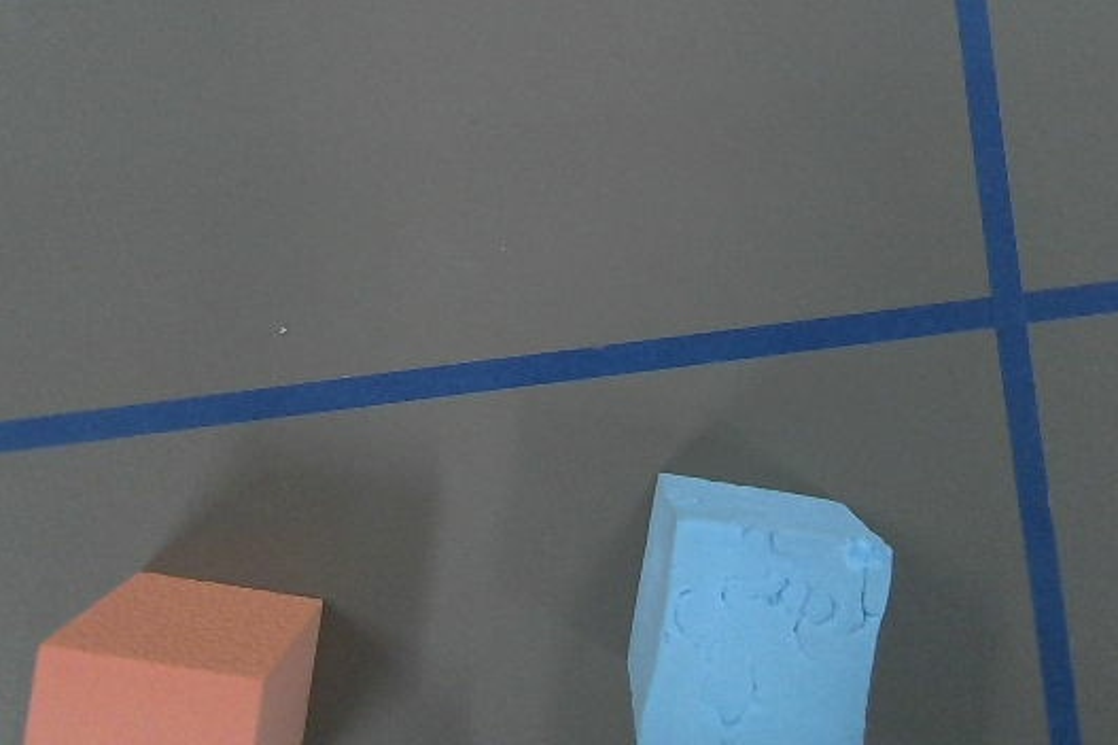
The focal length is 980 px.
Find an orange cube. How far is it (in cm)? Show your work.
Position in the image: (177, 661)
Edge pixels: (39, 659), (312, 659)
Size in the image = 312 - 39 = 273 px
Real size ≈ 7.5 cm
Depth = focal length * real size / size in the image = 980 * 7.5 / 273 = 26.9 cm
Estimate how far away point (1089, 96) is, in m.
0.312
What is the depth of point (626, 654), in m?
0.310
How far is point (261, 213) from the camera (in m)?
0.312
